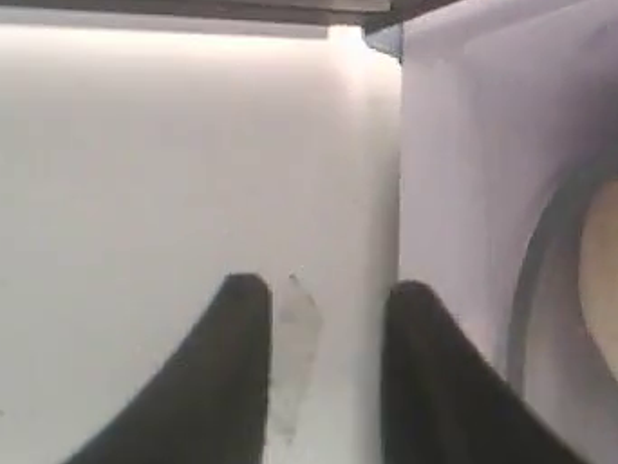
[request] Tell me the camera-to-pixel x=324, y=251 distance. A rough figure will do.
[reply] 33 cm
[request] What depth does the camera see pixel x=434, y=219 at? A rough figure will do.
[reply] 30 cm
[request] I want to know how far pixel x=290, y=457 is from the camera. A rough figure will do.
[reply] 31 cm
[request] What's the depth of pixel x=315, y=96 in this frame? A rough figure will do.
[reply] 34 cm
